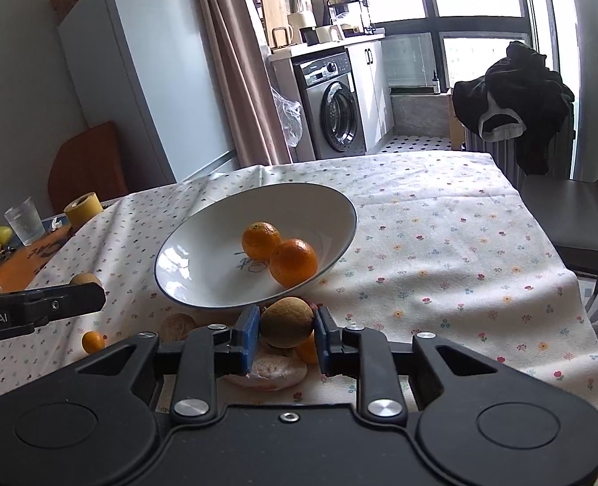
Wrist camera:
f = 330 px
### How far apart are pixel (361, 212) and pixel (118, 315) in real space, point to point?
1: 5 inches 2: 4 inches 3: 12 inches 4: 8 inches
3

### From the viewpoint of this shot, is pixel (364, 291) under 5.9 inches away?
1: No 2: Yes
1

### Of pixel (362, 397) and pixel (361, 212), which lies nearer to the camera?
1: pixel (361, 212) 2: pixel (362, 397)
2

